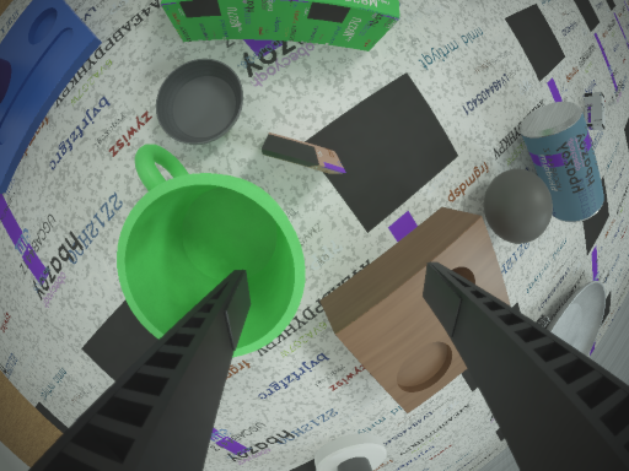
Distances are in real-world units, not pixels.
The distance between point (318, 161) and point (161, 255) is 11.1 cm.
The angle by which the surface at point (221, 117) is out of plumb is 90 deg.
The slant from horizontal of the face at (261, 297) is 87 deg.
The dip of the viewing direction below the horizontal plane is 74 deg.
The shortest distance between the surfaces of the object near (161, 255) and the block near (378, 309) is 4.5 cm.
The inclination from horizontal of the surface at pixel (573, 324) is 0 deg.
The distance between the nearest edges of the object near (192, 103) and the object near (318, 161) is 2.3 cm.
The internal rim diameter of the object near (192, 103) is 5.8 cm.
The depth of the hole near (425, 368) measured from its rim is 0.8 cm.
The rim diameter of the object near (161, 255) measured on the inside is 8.0 cm.
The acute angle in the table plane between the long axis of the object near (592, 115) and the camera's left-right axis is 78 deg.
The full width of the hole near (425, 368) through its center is 5.2 cm.
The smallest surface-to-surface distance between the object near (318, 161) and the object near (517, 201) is 13.4 cm.
